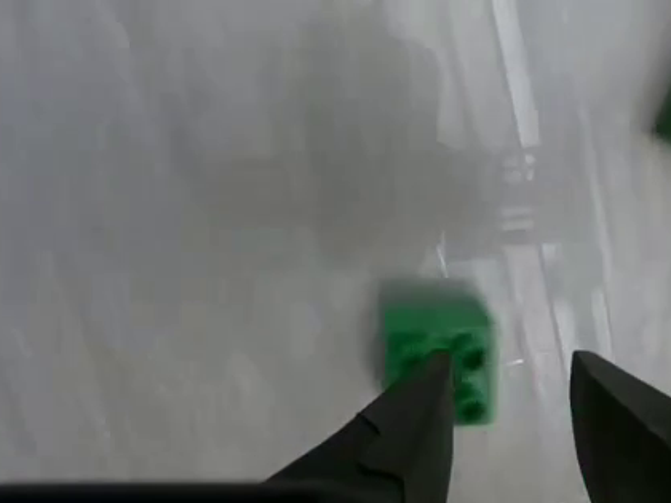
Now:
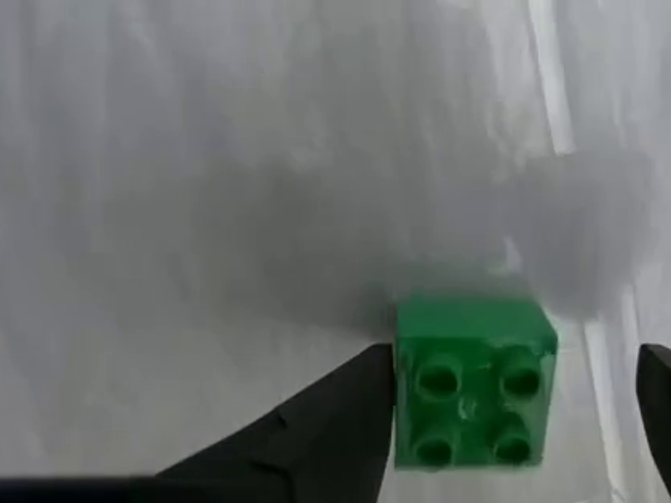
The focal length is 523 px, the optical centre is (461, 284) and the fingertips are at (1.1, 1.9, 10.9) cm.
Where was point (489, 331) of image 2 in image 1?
[446, 323]
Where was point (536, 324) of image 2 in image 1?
[480, 316]
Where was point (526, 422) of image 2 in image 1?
[478, 383]
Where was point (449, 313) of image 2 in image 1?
[417, 308]
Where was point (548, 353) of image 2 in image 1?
[492, 336]
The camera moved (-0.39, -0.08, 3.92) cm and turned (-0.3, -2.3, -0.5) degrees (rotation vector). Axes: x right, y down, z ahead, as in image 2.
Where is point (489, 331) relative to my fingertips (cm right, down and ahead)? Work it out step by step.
Match in image 1: (446, 323)
Lens distortion: small
Without the rotation = (446, 323) rotated by (0.3, 2.3, 0.5) degrees = (467, 320)
Parallax in x = 467 - 489 = -22 px
Pixels from centre = 467 - 461 = 6 px
Depth = (focal length * move right - pixels from centre * move ahead) / parallax = (523 * (-0.39) - 6 * 3.92) / (-22) = (-203.97 - 23.52) / (-22) = -227.49 / (-22) = 10.3 cm
Right of the camera = (x - centre x) * depth / focal length = (489 - 461) * 10.3 / 523 = 0.6 cm
Down from the camera = (y - centre y) * depth / focal length = (331 - 284) * 10.3 / 523 = 0.9 cm
From the fingertips = (right, down, depth) - fingertips = (0.6, 0.9, 10.3) - (1.1, 1.9, 10.9) = (-0.5, -1.0, -0.6) cm
Between the fingers? maybe
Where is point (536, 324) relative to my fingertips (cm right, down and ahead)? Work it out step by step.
Match in image 1: (480, 316)
Lens distortion: small
Without the rotation = (480, 316) rotated by (0.3, 2.3, 0.5) degrees = (501, 314)
Parallax in x = 501 - 536 = -35 px
Pixels from centre = 501 - 461 = 40 px
Depth = (focal length * move right - pixels from centre * move ahead) / parallax = (523 * (-0.39) - 40 * 3.92) / (-35) = (-203.97 - 156.8) / (-35) = -360.77 / (-35) = 10.3 cm
Right of the camera = (x - centre x) * depth / focal length = (536 - 461) * 10.3 / 523 = 1.5 cm
Down from the camera = (y - centre y) * depth / focal length = (324 - 284) * 10.3 / 523 = 0.8 cm
From the fingertips = (right, down, depth) - fingertips = (1.5, 0.8, 10.3) - (1.1, 1.9, 10.9) = (0.4, -1.1, -0.6) cm
Between the fingers? maybe
